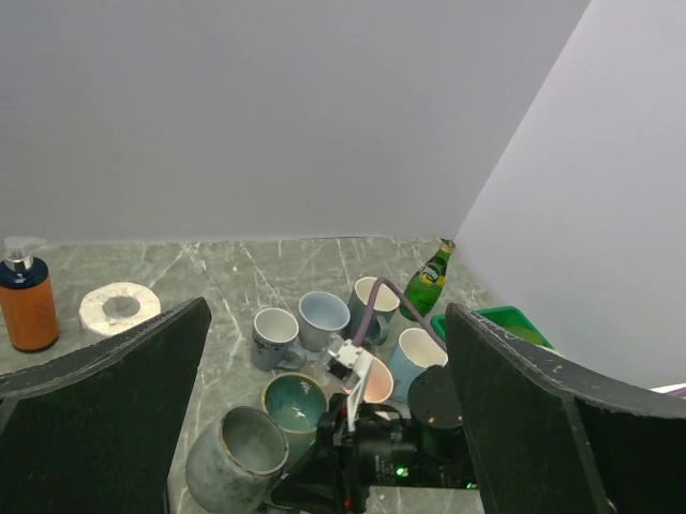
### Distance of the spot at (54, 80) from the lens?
Its depth is about 23.0 in.

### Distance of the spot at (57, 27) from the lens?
Its depth is about 21.4 in.

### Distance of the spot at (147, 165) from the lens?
Its depth is about 28.4 in.

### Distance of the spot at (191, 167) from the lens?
Its depth is about 29.8 in.

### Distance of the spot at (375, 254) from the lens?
Its depth is about 40.4 in.

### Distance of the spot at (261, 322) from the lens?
Its depth is about 25.2 in.

